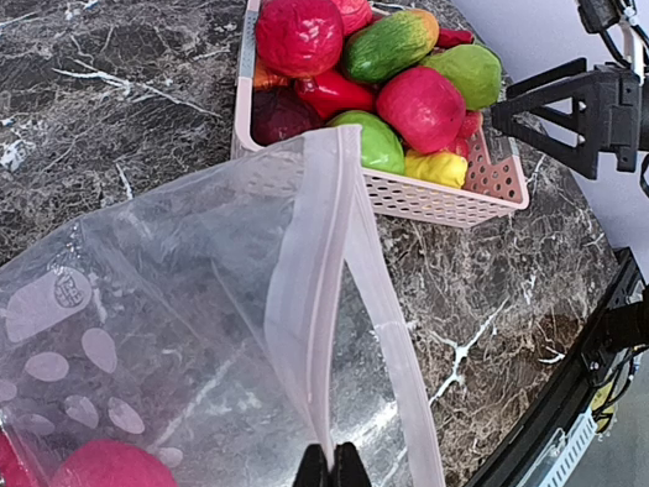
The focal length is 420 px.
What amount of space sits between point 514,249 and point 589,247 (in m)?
0.200

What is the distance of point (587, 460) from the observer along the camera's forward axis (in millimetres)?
434

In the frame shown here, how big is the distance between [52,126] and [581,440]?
26.76 inches

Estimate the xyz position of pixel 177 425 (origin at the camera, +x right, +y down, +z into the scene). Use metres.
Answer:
(-0.092, 0.114, 0.238)

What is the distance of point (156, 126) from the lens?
0.341m

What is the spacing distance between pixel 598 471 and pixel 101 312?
0.615 metres

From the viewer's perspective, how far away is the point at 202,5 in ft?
1.336

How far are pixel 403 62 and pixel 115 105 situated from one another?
257 mm

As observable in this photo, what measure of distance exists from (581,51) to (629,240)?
34.5cm

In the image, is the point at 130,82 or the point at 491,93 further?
the point at 491,93

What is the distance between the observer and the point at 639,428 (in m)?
0.506

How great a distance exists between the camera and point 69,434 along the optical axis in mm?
209

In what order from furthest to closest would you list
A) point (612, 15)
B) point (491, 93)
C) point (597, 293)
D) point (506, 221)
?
point (597, 293), point (506, 221), point (491, 93), point (612, 15)

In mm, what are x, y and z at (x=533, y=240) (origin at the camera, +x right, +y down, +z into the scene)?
(273, -3, 509)

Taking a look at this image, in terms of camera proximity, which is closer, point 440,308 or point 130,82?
point 130,82

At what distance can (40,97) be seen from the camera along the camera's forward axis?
300mm

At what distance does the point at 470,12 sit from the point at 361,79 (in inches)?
21.20

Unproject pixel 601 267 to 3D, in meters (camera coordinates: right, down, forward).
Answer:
(0.441, 0.040, 0.576)

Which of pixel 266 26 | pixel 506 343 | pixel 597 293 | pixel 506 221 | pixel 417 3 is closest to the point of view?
pixel 266 26

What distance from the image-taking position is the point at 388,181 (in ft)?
1.096

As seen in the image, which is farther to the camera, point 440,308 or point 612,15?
point 440,308

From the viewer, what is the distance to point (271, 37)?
11.28 inches

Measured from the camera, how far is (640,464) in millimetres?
485
